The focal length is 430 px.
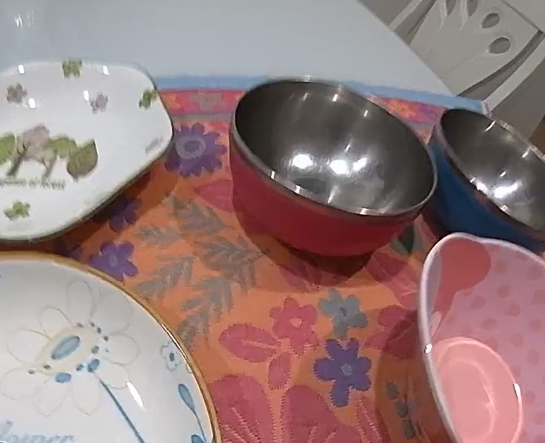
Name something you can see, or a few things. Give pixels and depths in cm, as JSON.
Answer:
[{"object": "blue steel bowl", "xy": [500, 175], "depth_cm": 30.3}, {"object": "bare white table", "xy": [161, 16], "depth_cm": 47.1}, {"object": "pink dotted bowl", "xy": [521, 369], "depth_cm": 22.2}, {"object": "red steel bowl", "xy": [327, 175], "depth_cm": 27.3}]

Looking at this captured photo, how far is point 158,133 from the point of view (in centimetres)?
25.9

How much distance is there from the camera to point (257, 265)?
241mm

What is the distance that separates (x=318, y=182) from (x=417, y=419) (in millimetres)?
152

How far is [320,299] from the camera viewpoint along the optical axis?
0.235 metres

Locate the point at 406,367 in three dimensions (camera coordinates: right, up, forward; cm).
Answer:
(7.7, -7.6, 22.0)

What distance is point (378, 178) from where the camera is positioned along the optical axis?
0.262m

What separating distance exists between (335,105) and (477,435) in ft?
0.698

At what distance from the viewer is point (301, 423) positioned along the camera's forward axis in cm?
18.7

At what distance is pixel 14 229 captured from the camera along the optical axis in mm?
195

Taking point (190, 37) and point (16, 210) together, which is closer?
point (16, 210)

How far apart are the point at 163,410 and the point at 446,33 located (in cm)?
86.4

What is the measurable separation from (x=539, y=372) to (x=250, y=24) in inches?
18.05

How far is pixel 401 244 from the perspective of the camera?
0.912ft

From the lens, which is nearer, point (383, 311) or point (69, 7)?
point (383, 311)

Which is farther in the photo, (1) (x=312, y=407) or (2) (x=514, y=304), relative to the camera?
(2) (x=514, y=304)

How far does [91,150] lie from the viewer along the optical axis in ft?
0.892

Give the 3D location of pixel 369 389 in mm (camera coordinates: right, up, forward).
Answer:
(53, -84, 206)
